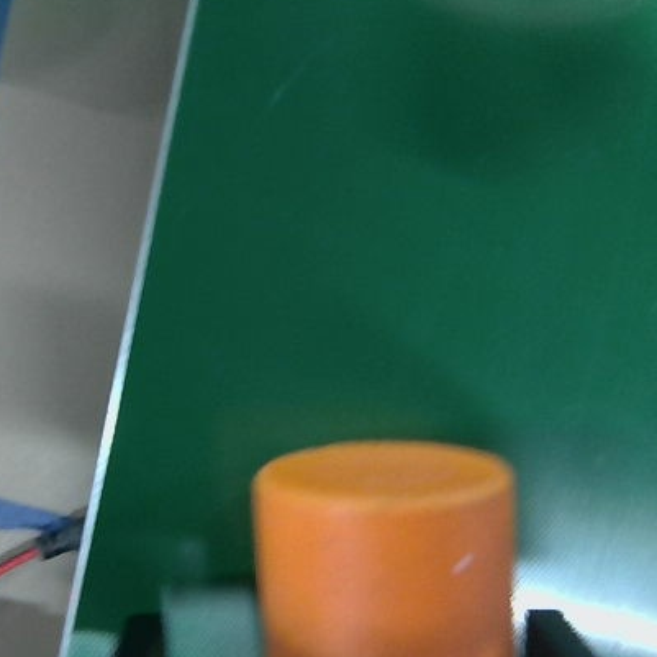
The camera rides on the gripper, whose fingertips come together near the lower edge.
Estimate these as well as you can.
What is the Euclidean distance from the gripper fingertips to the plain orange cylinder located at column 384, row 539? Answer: 5.0 centimetres
